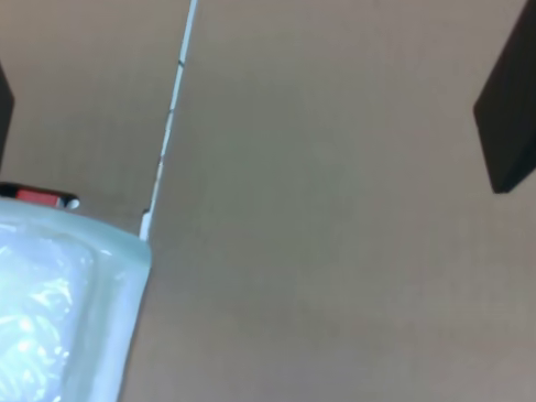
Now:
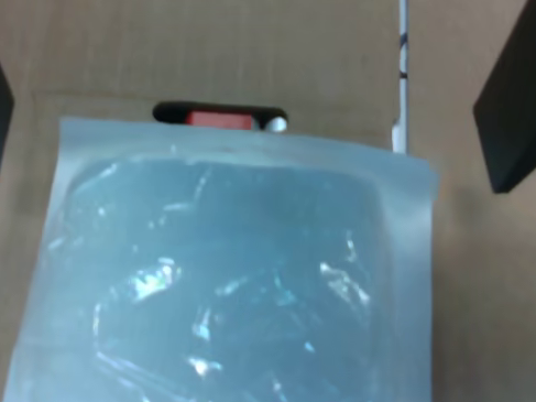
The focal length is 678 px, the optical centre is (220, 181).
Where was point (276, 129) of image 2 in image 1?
[72, 207]
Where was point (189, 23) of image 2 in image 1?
[29, 132]
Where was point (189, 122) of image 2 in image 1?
[17, 197]
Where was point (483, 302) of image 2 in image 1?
[172, 325]
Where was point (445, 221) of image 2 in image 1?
[162, 275]
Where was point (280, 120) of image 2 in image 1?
[76, 201]
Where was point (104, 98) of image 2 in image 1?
out of view
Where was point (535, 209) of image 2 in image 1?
[217, 273]
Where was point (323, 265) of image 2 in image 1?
[57, 295]
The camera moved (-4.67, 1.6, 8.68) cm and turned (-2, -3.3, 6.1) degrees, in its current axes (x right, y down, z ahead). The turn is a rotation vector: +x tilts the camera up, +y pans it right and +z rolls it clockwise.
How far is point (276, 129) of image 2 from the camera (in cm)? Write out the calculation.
Match in image 1: (72, 207)
Lens distortion: small
With the camera's turn undone = (72, 207) rotated by (2, 3.3, -6.1) degrees = (115, 197)
Disparity in x = 115 - 276 = -161 px
Pixels from centre = 115 - 220 = -105 px
Depth = (focal length * move right - pixels from centre * move ahead) / disparity = (678 * (-4.67) - (-105) * 8.68) / (-161) = (-3166.26 - (-911.4)) / (-161) = -2254.86 / (-161) = 14.0 cm
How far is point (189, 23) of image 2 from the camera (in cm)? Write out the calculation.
Match in image 1: (29, 132)
Lens distortion: small
With the camera's turn undone = (29, 132) rotated by (2, 3.3, -6.1) degrees = (65, 127)
Disparity in x = 65 - 189 = -124 px
Pixels from centre = 65 - 220 = -155 px
Depth = (focal length * move right - pixels from centre * move ahead) / disparity = (678 * (-4.67) - (-155) * 8.68) / (-124) = (-3166.26 - (-1345.4)) / (-124) = -1820.86 / (-124) = 14.7 cm
